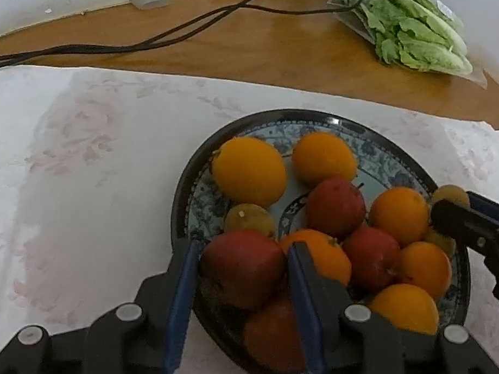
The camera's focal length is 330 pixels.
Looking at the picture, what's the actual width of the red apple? About 2.6 centimetres across.
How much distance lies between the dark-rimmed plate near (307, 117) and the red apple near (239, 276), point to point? I'd say 13.6 centimetres.
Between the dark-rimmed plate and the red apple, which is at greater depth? It would be the dark-rimmed plate.
